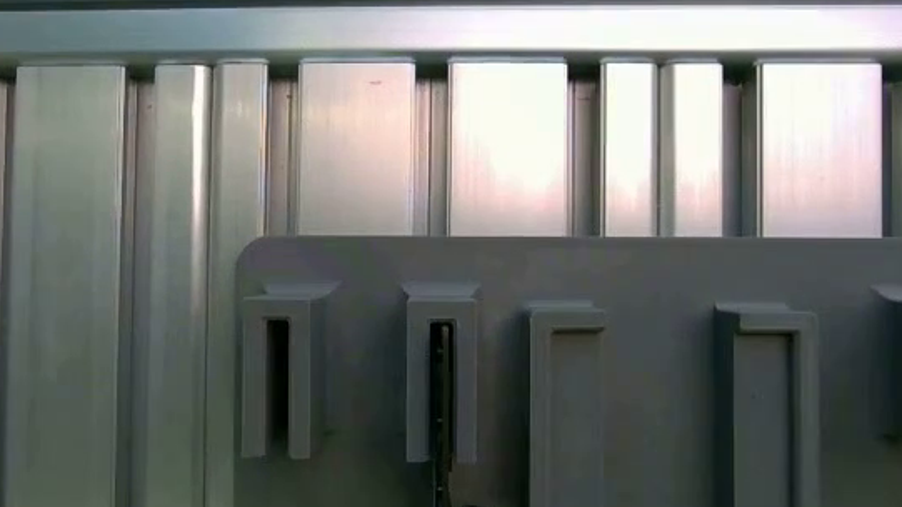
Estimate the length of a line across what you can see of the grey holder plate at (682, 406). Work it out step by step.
Actual size ≈ 15.6 cm
Edges: (243, 432), (888, 439)
Apparent size = √((888 - 243)² + (439 - 432)²) = 645 px
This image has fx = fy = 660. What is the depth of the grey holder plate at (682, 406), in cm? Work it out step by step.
Depth = focal length · actual size / apparent size = 660 · 15.6 / 645 = 16.0 cm
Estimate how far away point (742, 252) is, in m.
0.162
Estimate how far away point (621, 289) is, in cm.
16.3
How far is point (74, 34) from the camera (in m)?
0.177
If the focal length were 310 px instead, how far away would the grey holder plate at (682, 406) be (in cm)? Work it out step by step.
Depth = focal length · actual size / apparent size = 310 · 15.6 / 645 = 7.5 cm
